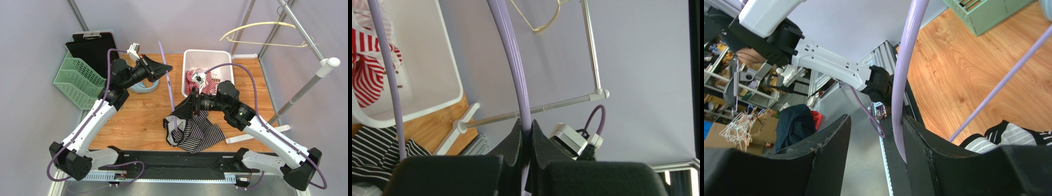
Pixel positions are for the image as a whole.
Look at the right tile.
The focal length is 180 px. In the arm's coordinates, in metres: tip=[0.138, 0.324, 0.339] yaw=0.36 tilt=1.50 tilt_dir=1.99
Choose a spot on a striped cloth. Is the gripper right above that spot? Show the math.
Striped cloth: at (1014, 134)
Going straight down, the gripper lands at: (973, 176)
Error right in the image ≈ 0.096 m
Error up in the image ≈ 0.050 m
Image right, in the arm's axes = (cos(yaw), sin(yaw)) = (cos(0.36), sin(0.36)) = (0.936, 0.352)
Image up, in the arm's axes = (-sin(yaw), cos(yaw)) = (-0.352, 0.936)
Move = error right * image right + error up * image up = 0.096 * (0.936, 0.352) + 0.050 * (-0.352, 0.936) = (0.072, 0.081) m
New position = tip + move = (0.138, 0.324) + (0.072, 0.081) = (0.210, 0.405) m
Length of the move = sqrt(0.072^2 + 0.081^2) = 0.108 m
Lined up (within 0.02 m)? 0.108 >= 0.02, so no
